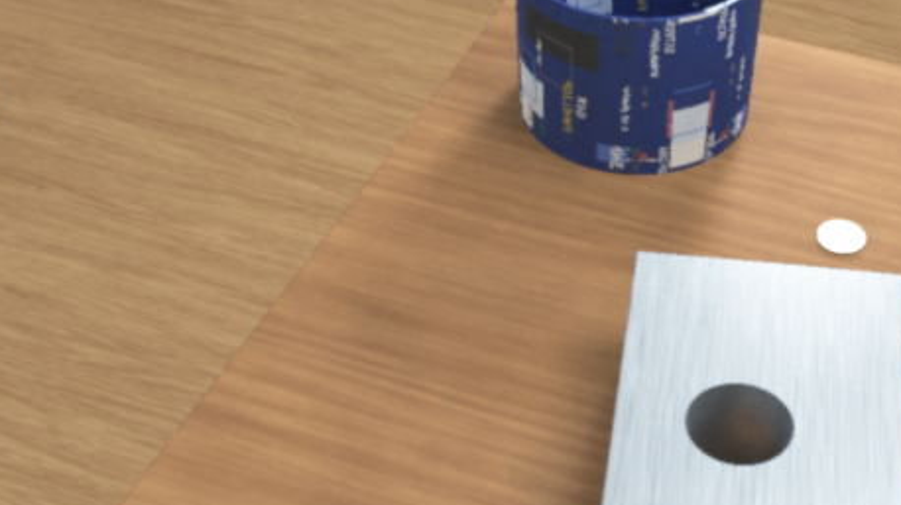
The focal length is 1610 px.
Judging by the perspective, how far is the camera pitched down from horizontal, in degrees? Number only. 43
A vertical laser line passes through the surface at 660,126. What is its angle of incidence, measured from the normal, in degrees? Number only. 89
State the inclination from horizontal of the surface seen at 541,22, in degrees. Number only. 89
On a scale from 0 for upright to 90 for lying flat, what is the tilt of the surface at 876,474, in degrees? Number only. 90
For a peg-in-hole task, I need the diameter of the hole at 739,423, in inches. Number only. 1.7
